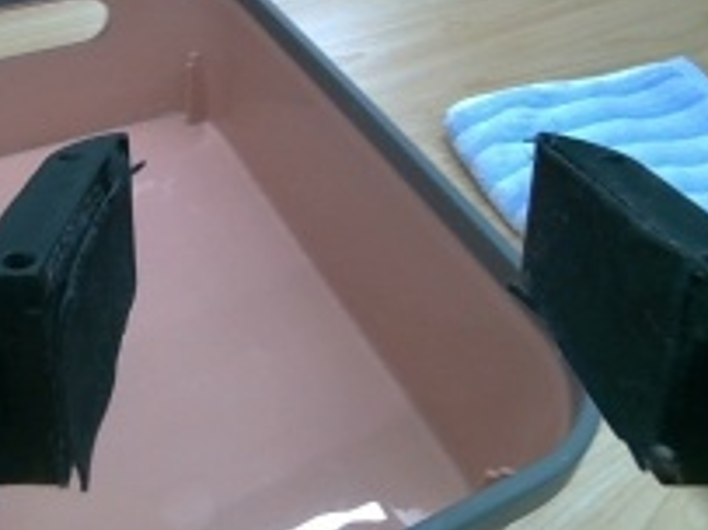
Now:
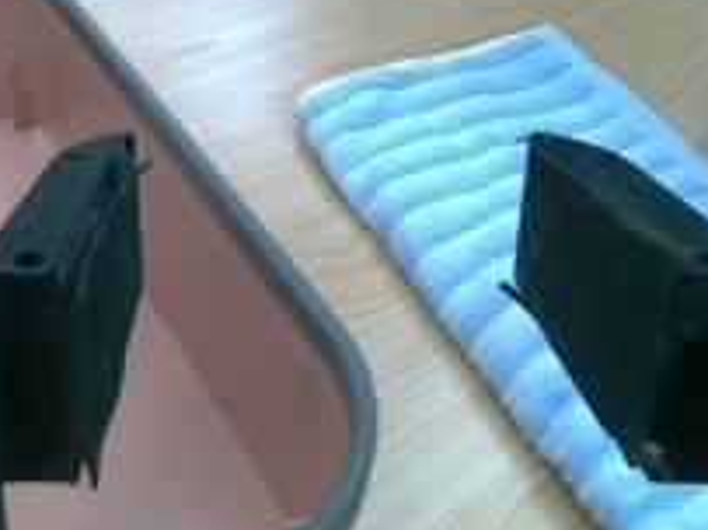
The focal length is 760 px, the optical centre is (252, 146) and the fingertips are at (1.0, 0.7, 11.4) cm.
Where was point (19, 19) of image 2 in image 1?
[209, 21]
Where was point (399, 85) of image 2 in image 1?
[541, 105]
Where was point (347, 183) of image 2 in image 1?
[497, 190]
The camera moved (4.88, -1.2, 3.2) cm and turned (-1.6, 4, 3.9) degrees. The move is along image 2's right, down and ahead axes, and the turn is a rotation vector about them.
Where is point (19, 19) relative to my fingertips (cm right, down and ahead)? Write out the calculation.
Same point in image 1: (209, 21)
Lens distortion: small
Without the rotation = (209, 21) rotated by (1.6, -4, -3.9) degrees = (146, 3)
Disparity in x = 146 - 19 = 127 px
Pixels from centre = 146 - 252 = -106 px
Depth = (focal length × move right - pixels from centre × move ahead) / disparity = (760 × 4.88 - (-106) × 3.2) / 127 = (3708.8 - (-339.2)) / 127 = 4048 / 127 = 31.9 cm
Right of the camera = (x - centre x) × depth / focal length = (19 - 252) × 31.9 / 760 = -9.8 cm
Down from the camera = (y - centre y) × depth / focal length = (19 - 146) × 31.9 / 760 = -5.3 cm
Offset = (right, down, depth) - fingertips = (-9.8, -5.3, 31.9) - (1.0, 0.7, 11.4) = (-10.8, -6.0, 20.5) cm
Is that point where the fingertips would close? no
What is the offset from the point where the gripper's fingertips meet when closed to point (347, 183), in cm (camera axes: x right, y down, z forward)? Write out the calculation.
Same point in image 1: (497, 190)
Lens distortion: small
Without the rotation = (497, 190) rotated by (1.6, -4, -3.9) degrees = (441, 153)
Disparity in x = 441 - 347 = 94 px
Pixels from centre = 441 - 252 = 189 px
Depth = (focal length × move right - pixels from centre × move ahead) / disparity = (760 × 4.88 - 189 × 3.2) / 94 = (3708.8 - 604.8) / 94 = 3104 / 94 = 33.0 cm
Right of the camera = (x - centre x) × depth / focal length = (347 - 252) × 33.0 / 760 = 4.1 cm
Down from the camera = (y - centre y) × depth / focal length = (183 - 146) × 33.0 / 760 = 1.6 cm
Offset = (right, down, depth) - fingertips = (4.1, 1.6, 33.0) - (1.0, 0.7, 11.4) = (3.1, 0.9, 21.6) cm
Is that point where the fingertips would close? no
